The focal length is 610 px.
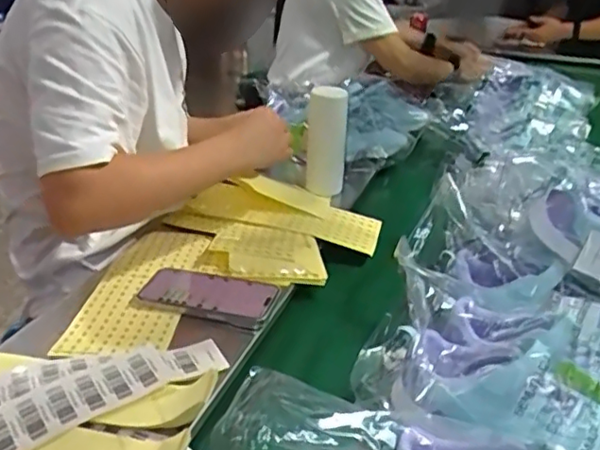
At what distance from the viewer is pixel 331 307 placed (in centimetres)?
78.0

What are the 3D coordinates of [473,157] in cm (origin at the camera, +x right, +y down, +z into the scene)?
(33.1, -12.9, 116.3)

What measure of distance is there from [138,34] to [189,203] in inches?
10.30

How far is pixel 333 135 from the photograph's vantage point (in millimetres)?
990

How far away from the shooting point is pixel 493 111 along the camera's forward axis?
1.32 metres

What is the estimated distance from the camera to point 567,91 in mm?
1461

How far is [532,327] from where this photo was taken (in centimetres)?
59.7

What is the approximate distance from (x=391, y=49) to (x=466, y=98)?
0.21 metres

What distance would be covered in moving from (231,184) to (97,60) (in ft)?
1.04

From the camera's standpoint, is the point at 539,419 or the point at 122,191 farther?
the point at 122,191

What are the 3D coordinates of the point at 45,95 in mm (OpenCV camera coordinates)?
(-280, -143, 673)

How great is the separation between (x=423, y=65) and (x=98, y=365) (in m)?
1.17

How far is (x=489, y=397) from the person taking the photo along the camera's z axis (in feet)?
1.75

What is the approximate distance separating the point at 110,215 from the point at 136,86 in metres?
0.17

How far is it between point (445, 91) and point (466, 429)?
3.548ft

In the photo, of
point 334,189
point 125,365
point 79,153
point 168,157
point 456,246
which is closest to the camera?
point 125,365

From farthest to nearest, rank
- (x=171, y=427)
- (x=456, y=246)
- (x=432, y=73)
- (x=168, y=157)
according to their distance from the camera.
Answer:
1. (x=432, y=73)
2. (x=168, y=157)
3. (x=456, y=246)
4. (x=171, y=427)

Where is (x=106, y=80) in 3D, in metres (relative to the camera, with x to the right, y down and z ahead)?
(-0.220, -0.163, 0.692)

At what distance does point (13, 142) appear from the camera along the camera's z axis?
2.636ft

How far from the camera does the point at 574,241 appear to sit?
66.5cm

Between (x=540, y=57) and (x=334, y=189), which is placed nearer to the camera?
(x=334, y=189)

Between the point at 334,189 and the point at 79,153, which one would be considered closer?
the point at 79,153

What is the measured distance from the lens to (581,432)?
20.15 inches
